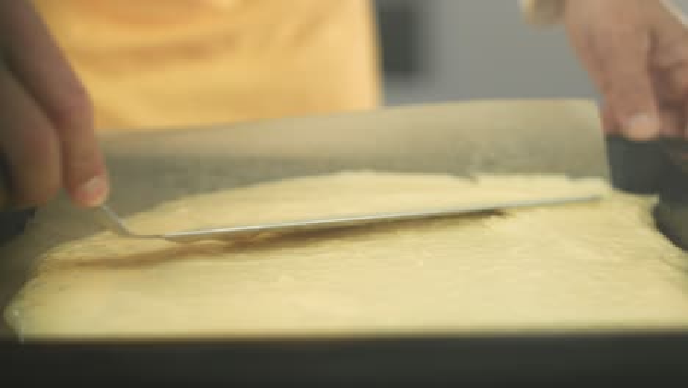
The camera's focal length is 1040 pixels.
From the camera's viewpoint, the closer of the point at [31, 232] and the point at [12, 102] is the point at [12, 102].
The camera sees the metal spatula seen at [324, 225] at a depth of 55.4cm.
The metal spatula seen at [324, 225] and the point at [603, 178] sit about 18.3cm from each other.
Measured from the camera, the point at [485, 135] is 63.3cm away.
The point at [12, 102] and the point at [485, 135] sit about 29.4cm from each other.
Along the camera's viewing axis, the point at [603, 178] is 62.5cm out.
